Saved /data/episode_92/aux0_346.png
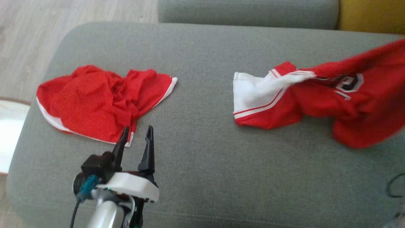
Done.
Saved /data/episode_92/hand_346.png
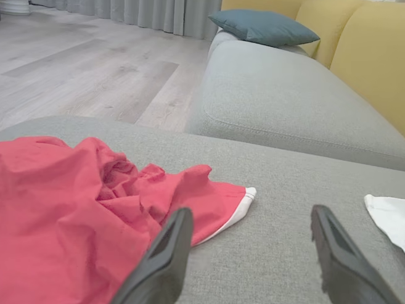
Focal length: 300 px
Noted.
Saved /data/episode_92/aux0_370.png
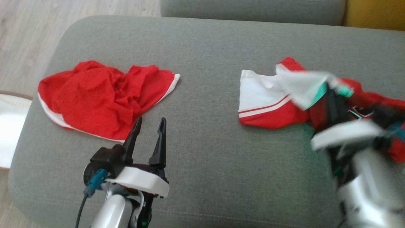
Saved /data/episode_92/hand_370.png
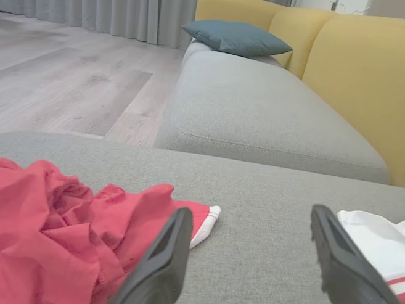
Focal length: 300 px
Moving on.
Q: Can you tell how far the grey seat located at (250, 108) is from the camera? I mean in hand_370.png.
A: 75.0 cm.
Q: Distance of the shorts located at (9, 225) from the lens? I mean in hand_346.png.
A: Its depth is about 22.6 cm.
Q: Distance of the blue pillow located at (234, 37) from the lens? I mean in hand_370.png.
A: I'd estimate 164.7 cm.
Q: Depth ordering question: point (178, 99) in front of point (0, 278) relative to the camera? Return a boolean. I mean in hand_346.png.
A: False
